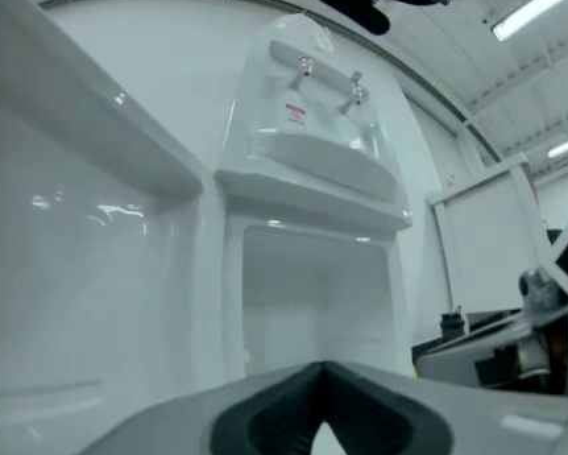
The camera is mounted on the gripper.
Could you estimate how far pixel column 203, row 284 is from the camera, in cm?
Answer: About 14.8 cm.
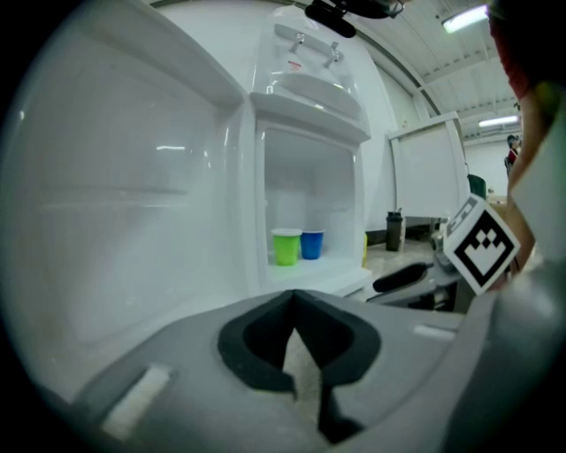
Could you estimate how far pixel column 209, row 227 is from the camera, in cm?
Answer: About 15.1 cm.
